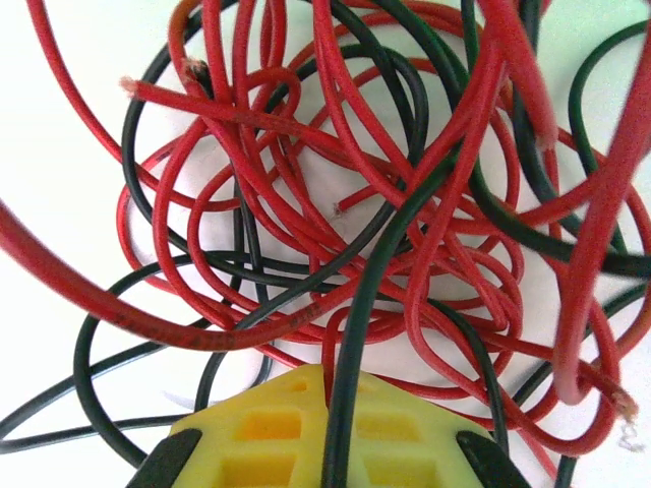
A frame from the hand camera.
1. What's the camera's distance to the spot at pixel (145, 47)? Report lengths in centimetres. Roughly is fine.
14 cm.
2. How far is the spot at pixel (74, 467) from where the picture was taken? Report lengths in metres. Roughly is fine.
0.16 m.
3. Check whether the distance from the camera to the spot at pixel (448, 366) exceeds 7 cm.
Yes.
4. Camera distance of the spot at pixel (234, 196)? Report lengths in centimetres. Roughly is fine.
14 cm.
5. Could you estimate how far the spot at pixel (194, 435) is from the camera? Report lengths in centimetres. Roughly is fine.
6 cm.
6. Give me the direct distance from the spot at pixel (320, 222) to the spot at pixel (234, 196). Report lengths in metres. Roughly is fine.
0.03 m.
